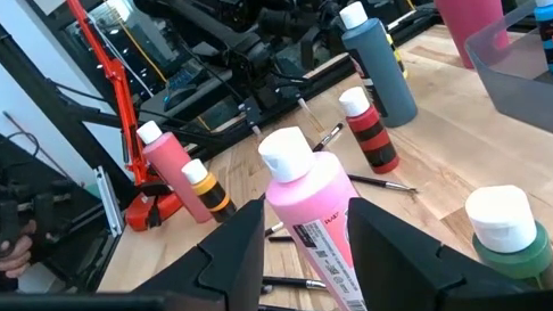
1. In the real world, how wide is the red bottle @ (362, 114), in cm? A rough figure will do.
3 centimeters
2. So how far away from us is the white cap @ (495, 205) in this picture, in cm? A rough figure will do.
17 centimeters
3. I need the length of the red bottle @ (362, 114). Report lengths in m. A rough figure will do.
0.11 meters
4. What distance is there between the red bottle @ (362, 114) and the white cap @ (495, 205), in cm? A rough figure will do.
23 centimeters
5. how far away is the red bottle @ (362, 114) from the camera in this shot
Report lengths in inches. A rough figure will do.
16 inches
